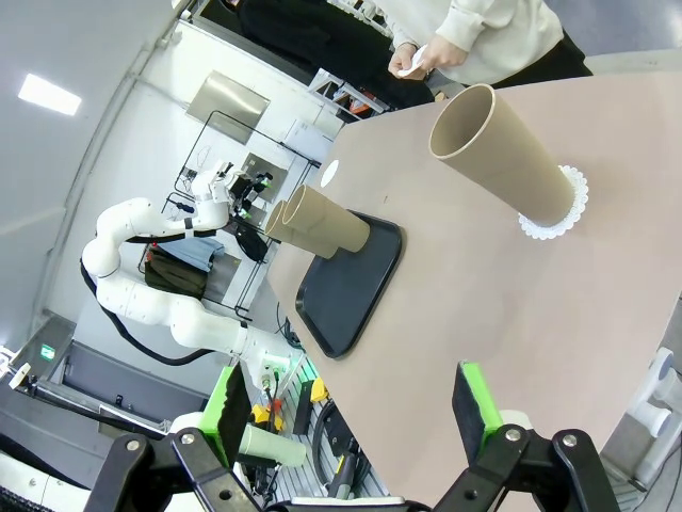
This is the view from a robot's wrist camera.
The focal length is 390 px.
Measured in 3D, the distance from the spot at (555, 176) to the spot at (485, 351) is 20 cm.
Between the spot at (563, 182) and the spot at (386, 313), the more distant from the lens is the spot at (386, 313).
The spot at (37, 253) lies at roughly 317 cm from the camera.
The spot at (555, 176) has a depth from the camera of 34 cm.
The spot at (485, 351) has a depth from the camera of 40 cm.
